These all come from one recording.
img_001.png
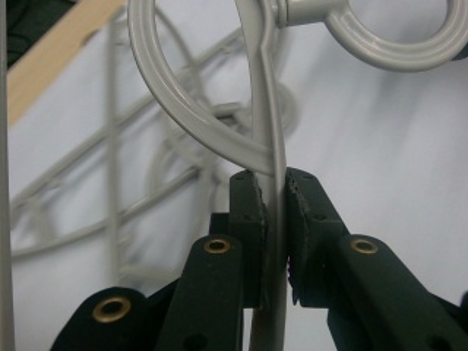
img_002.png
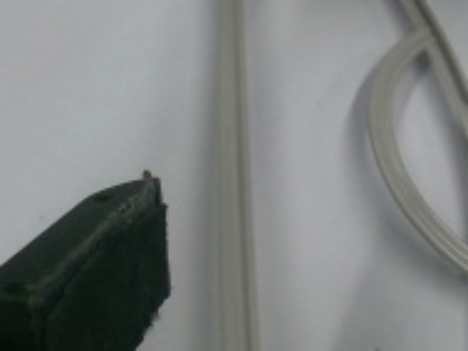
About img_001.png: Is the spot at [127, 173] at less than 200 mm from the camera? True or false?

False.

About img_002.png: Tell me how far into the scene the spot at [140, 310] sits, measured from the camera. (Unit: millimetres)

90

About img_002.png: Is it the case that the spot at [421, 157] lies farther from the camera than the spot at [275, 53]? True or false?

False.

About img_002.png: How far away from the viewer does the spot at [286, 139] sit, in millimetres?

220

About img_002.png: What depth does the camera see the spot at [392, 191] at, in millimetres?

203

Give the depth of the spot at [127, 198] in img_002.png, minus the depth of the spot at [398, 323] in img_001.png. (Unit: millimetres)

43

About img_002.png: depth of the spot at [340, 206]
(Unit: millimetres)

202

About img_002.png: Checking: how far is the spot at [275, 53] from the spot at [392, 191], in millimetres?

86

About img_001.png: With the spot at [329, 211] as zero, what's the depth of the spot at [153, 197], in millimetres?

227

